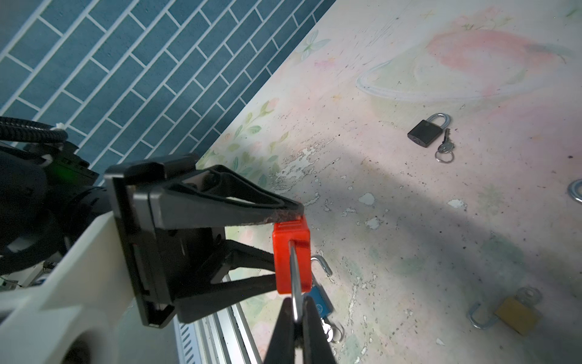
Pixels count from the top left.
With the gripper at the image centre, which of its sides is more likely to bump the brass padlock at 516,315, right or left?
right
For someone behind the camera facing the same way, is the key at 446,146 on their right-hand side?
yes
If y grows downward from the top of the photo, does the brass padlock at 516,315 have a smaller y than the black padlock at 425,132?
no
With y measured downward from the top of the image, whose center has the higher y number, the key at 446,146 or the brass padlock at 516,315?
the brass padlock
